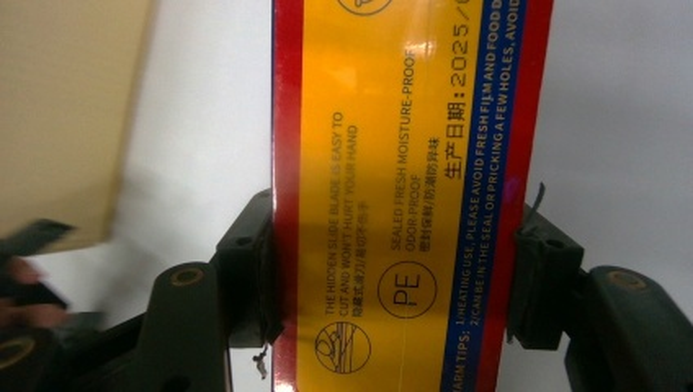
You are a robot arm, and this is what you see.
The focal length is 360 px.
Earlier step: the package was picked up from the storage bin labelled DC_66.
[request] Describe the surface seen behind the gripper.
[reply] A plain whitish surface
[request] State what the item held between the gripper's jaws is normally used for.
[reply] It is normally used for wrapping and sealing food to keep it fresh.
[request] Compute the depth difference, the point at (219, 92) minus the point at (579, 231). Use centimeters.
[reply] 12.4
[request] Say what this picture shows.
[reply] A black two-jaw gripper holds a yellow, red and blue printed package over a whitish surface, with a tan object at the upper left.
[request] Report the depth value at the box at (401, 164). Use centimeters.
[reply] 7.5
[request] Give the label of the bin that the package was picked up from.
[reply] DC_66
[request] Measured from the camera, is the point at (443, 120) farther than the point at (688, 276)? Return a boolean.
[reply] false
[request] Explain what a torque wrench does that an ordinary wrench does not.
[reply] It lets you tighten a fastener to a specific torque.
